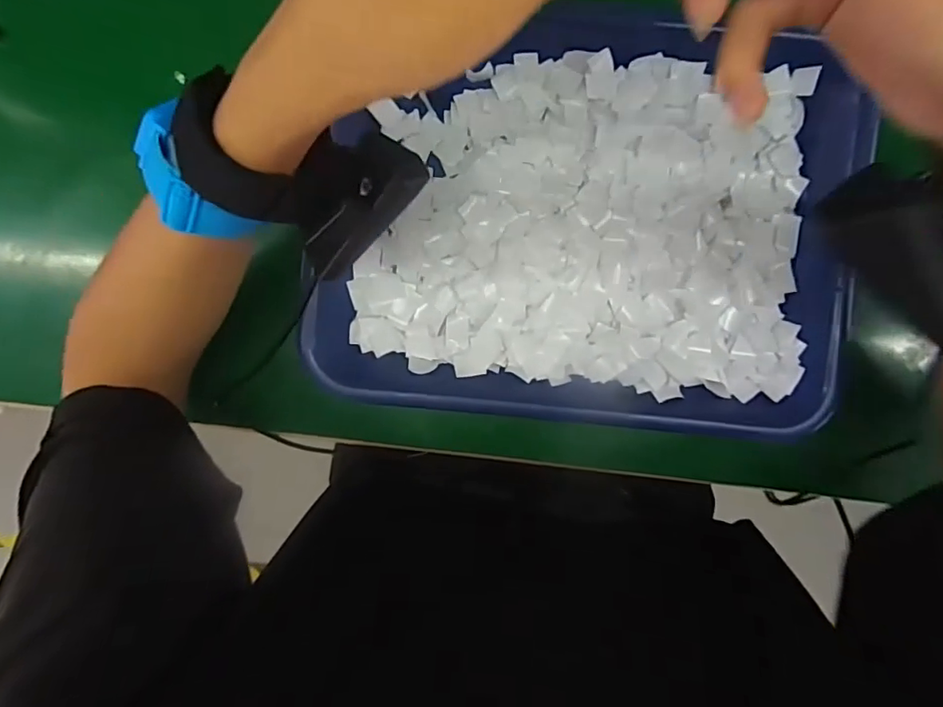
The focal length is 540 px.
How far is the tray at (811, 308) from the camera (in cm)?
34.9
